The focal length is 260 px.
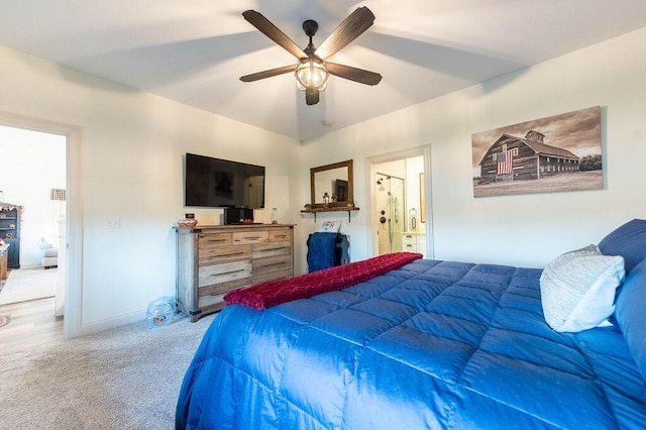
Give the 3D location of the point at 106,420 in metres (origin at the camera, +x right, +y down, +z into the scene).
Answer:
(-1.19, 1.13, 1.44)

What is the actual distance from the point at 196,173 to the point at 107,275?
1.43 m

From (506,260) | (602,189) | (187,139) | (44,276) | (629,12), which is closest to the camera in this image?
(629,12)

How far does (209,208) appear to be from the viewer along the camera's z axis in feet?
11.5

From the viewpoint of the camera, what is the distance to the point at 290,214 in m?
4.56

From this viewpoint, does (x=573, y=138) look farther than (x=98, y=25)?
Yes

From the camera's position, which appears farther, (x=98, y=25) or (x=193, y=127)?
(x=193, y=127)

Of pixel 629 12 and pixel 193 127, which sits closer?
pixel 629 12

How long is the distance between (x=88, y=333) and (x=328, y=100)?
353cm

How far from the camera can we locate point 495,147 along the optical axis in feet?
9.09

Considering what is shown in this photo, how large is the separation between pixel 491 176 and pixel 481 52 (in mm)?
1183

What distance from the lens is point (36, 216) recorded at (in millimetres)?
6555

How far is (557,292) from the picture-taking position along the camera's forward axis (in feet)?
3.19

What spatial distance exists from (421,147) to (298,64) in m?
1.99

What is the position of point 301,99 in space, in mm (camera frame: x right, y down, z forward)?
(-264, -1405, 3195)

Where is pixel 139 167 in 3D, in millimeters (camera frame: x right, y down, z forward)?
(-2033, -532, 2918)

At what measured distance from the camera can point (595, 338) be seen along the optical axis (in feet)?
2.75

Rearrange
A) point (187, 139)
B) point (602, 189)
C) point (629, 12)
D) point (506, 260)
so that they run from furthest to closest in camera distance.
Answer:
point (187, 139) > point (506, 260) > point (602, 189) > point (629, 12)

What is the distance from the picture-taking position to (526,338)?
2.79ft

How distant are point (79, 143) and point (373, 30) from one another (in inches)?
114

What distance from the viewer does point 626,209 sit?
2.18m

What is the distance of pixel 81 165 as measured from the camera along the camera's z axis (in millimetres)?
2541

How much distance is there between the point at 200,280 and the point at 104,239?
1.02 m
